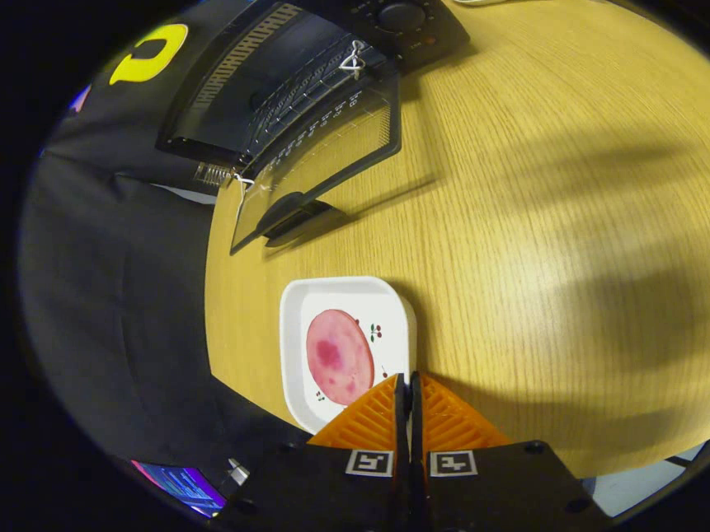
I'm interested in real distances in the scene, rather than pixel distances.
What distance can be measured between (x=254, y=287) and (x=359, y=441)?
28.2 centimetres

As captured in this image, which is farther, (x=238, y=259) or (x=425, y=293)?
(x=238, y=259)

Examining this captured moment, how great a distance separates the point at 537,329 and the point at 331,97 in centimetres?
25.8

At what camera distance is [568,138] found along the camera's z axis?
95mm

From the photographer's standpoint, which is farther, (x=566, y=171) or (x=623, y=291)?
(x=566, y=171)

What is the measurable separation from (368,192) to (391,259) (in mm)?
64

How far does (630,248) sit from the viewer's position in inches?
2.90

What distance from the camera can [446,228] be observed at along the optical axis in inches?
5.88

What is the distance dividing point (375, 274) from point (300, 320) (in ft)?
0.293

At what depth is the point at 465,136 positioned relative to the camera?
14.2 cm

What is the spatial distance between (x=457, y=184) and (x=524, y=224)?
0.167ft

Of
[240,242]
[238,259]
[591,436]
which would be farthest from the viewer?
[238,259]

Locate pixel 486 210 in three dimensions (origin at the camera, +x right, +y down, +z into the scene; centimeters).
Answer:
(7.2, -3.7, 13.3)

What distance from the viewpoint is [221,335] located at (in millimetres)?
443

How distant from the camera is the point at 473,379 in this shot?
0.417 ft

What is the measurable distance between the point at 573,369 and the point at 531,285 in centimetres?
5.8

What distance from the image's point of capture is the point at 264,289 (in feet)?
0.995

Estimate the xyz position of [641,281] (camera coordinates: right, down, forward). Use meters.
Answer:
(0.131, 0.008, 0.068)

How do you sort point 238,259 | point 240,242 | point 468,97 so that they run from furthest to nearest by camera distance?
point 238,259, point 240,242, point 468,97

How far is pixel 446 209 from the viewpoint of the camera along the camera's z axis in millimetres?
150

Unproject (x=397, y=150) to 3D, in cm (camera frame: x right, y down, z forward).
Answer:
(1.9, -6.7, 12.2)

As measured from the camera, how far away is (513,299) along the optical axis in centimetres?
11.8

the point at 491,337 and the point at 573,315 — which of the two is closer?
the point at 573,315
